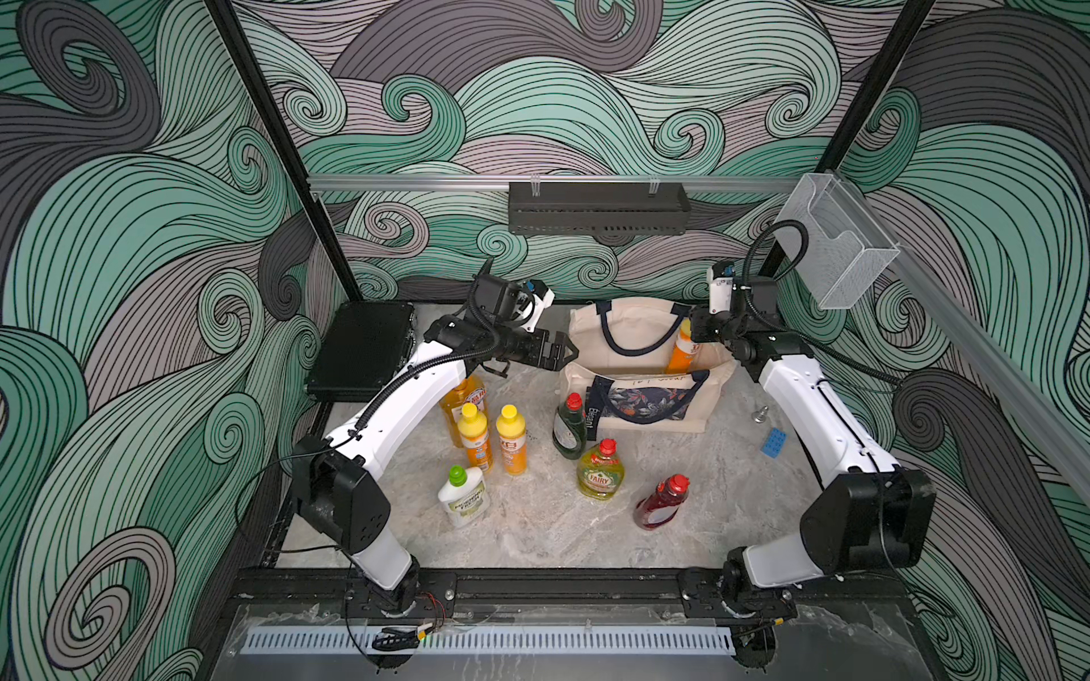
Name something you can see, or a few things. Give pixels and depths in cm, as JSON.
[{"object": "white bottle green cap", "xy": [465, 498], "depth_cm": 74.7}]
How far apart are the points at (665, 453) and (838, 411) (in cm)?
47.7
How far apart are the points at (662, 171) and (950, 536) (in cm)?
86.4
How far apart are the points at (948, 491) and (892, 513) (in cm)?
37.2
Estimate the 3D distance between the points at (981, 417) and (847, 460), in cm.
39.4
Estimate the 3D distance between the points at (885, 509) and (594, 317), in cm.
57.1
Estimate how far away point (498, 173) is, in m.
0.975
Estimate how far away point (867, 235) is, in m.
0.808
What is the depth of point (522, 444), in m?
0.785
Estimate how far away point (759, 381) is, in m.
0.589
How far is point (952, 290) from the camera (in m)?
0.673
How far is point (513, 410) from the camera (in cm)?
73.4
